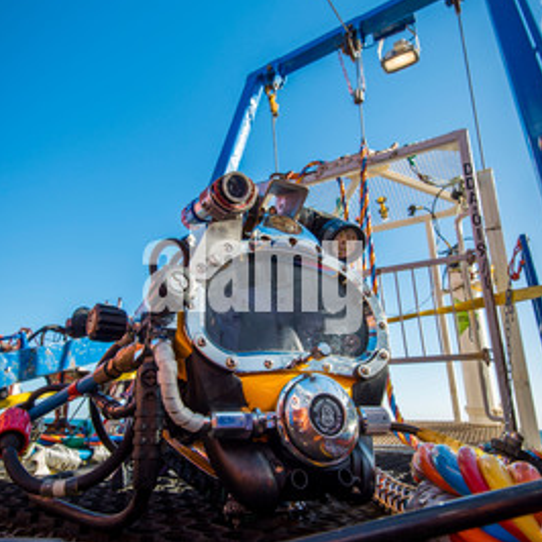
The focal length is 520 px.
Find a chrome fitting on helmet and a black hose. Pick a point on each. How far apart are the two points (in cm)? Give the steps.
Chrome fitting on helmet: at (316, 420), depth ≈ 60.9 cm
Black hose: at (139, 457), depth ≈ 59.5 cm
Gap across the image ≈ 20.9 cm
Depth gap = 60.9 - 59.5 = 1.4 cm
Straight-line distance = sqrt(gap across the image^2 + depth gap^2) = sqrt(20.9^2 + 1.4^2) = 20.9 cm
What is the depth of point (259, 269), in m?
0.792
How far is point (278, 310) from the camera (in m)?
0.819
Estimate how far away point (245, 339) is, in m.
0.787
